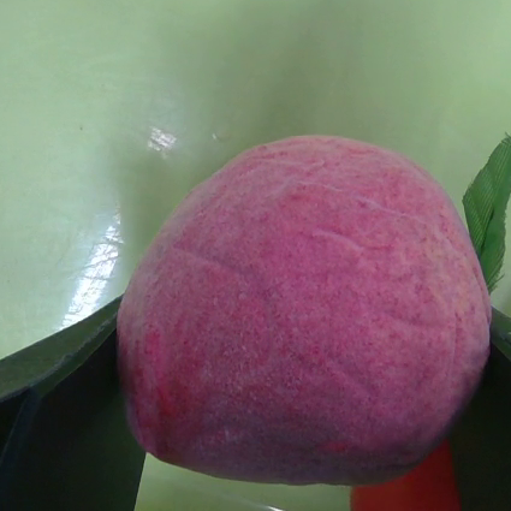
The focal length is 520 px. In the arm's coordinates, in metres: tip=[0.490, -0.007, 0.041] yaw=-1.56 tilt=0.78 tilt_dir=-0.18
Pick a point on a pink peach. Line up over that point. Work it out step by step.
Pink peach: pixel (305, 308)
Going straight down, the gripper lands at: (299, 288)
Offset right in the picture ≈ -0.011 m
Offset up in the picture ≈ 0.013 m, ignoring height (the point only appears below the landing spot because of the viewpoint)
Picture right, in the arm's axes = (cos(yaw), sin(yaw)) = (cos(-1.56), sin(-1.56)) = (0.011, -1.000)
Picture up, in the arm's axes = (-sin(yaw), cos(yaw)) = (1.000, 0.011)
Move = offset right × picture right + offset up × picture up = -0.011 × (0.011, -1.000) + 0.013 × (1.000, 0.011) = (0.013, 0.011) m
New position = tip + move = (0.490, -0.007) + (0.013, 0.011) = (0.503, 0.004) m
Distance to move = √(0.013² + 0.011²) = 0.017 m
Lined up before moving (within 0.02 m)? 0.017 < 0.02, so yes
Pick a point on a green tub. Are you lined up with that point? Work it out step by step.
Green tub: pixel (28, 78)
Going straight down, the gripper lands at: (299, 288)
Offset right in the picture ≈ -0.072 m
Offset up in the picture ≈ 0.059 m
Picture right, in the arm's axes = (cos(yaw), sin(yaw)) = (cos(-1.56), sin(-1.56)) = (0.011, -1.000)
Picture up, in the arm's axes = (-sin(yaw), cos(yaw)) = (1.000, 0.011)
Move = offset right × picture right + offset up × picture up = -0.072 × (0.011, -1.000) + 0.059 × (1.000, 0.011) = (0.058, 0.073) m
New position = tip + move = (0.490, -0.007) + (0.058, 0.073) = (0.548, 0.066) m
Distance to move = √(0.058² + 0.073²) = 0.093 m
Lined up (within 0.02 m)? 0.093 ≥ 0.02, so no
